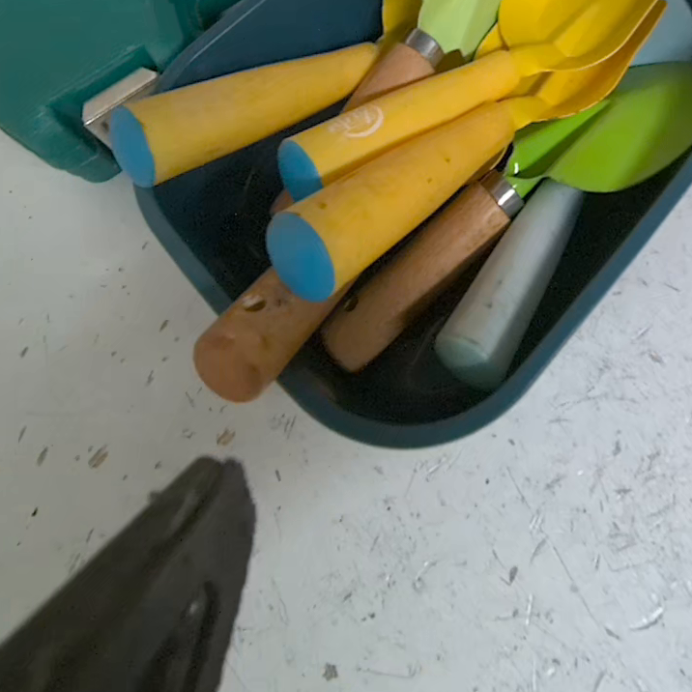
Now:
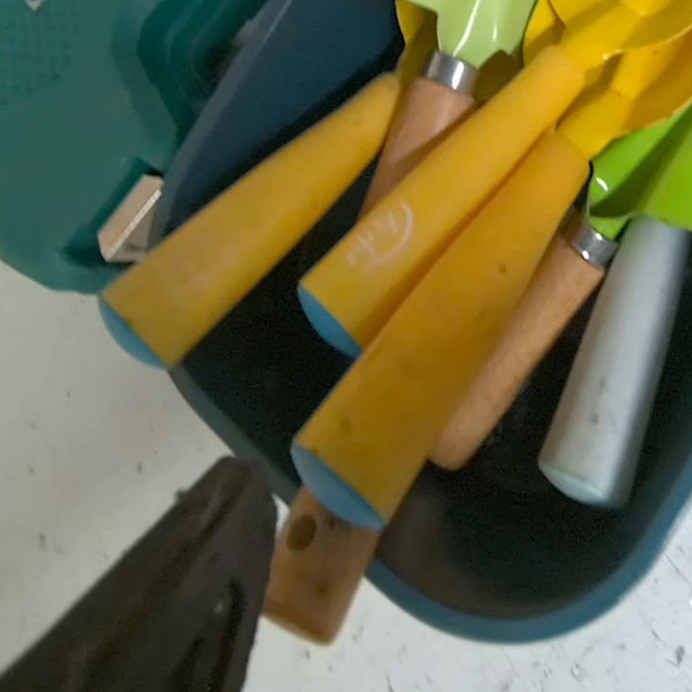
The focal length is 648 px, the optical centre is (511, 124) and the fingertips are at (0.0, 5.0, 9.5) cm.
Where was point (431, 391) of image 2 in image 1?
[388, 208]
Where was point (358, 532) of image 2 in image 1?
[304, 307]
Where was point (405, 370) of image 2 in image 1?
[370, 189]
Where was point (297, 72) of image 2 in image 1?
[293, 26]
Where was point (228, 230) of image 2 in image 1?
[233, 94]
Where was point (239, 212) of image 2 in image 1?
[243, 85]
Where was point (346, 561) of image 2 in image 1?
[284, 334]
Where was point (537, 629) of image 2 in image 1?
[413, 435]
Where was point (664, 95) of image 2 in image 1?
[574, 104]
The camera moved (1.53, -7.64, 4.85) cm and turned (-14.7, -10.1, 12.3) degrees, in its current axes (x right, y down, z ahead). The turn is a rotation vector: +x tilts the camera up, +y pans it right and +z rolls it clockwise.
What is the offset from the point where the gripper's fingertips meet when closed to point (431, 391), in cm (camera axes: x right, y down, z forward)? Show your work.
In image 1: (388, 208)
Lens distortion: small
With the camera's turn undone = (388, 208) rotated by (14.7, 10.1, -12.3) degrees = (506, 53)
Shift in y = 53 - 391 = -338 px
Pixels from centre = 53 - 124 = -71 px
Depth = (focal length * move down - pixels from centre * move ahead) / shift = (648 * (-7.64) - (-71) * 4.85) / (-338) = (-4950.72 - (-344.35)) / (-338) = -4606.37 / (-338) = 13.6 cm
Right of the camera ~ -1.7 cm
Down from the camera ~ 5.3 cm
Offset = (right, down, depth) - fingertips = (-1.7, 5.3, 13.6) - (0.0, 5.0, 9.5) = (-1.7, 0.3, 4.1) cm
Between the fingers? no
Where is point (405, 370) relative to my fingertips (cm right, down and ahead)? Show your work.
In image 1: (370, 189)
Lens distortion: small
With the camera's turn undone = (370, 189) rotated by (14.7, 10.1, -12.3) degrees = (485, 39)
Shift in y = 39 - 370 = -331 px
Pixels from centre = 39 - 124 = -85 px
Depth = (focal length * move down - pixels from centre * move ahead) / shift = (648 * (-7.64) - (-85) * 4.85) / (-331) = (-4950.72 - (-412.25)) / (-331) = -4538.47 / (-331) = 13.7 cm
Right of the camera ~ -2.2 cm
Down from the camera ~ 4.9 cm
Offset = (right, down, depth) - fingertips = (-2.2, 4.9, 13.7) - (0.0, 5.0, 9.5) = (-2.2, -0.1, 4.2) cm
Between the fingers? no
